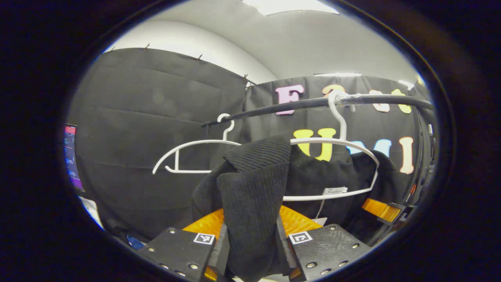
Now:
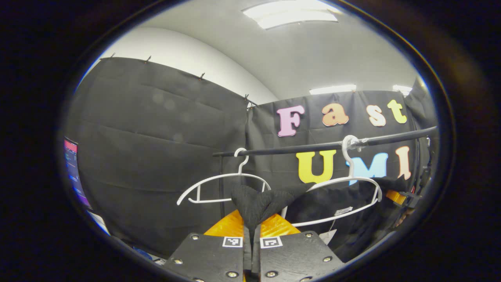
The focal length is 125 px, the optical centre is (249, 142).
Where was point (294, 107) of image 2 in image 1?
[293, 86]
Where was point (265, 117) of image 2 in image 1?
[263, 95]
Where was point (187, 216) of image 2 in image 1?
[180, 194]
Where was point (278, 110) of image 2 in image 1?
[276, 89]
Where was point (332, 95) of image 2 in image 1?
[334, 77]
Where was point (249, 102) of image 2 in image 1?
[248, 81]
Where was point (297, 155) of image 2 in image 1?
[295, 133]
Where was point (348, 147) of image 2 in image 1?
[337, 101]
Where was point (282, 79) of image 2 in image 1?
[285, 62]
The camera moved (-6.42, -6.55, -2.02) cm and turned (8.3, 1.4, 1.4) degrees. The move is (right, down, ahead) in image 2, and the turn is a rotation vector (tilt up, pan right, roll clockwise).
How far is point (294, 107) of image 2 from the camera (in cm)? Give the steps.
Same point in image 1: (293, 86)
Lens distortion: too large to triangulate
Depth ≈ 114.8 cm
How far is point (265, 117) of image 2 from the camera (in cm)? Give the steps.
Same point in image 1: (263, 95)
Lens distortion: too large to triangulate
Depth ≈ 127.6 cm
